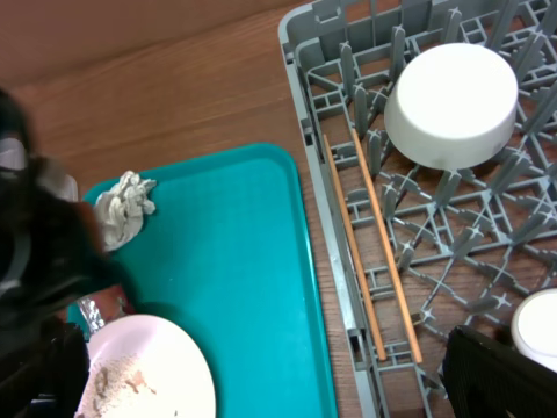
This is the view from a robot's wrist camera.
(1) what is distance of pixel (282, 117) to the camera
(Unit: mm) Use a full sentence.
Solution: Pixel (282, 117) has a depth from the camera of 476 mm.
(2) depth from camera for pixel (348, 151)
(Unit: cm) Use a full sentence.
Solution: Measured from the camera, pixel (348, 151) is 42.0 cm away.
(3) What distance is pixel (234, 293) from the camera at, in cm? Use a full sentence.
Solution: The range from the camera to pixel (234, 293) is 41.5 cm.
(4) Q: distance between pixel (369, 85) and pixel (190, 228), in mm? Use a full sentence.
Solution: Between pixel (369, 85) and pixel (190, 228), the distance is 271 mm.
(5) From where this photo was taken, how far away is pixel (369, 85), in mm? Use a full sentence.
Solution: The camera sees pixel (369, 85) at a depth of 443 mm.
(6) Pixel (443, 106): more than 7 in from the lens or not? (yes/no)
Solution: yes
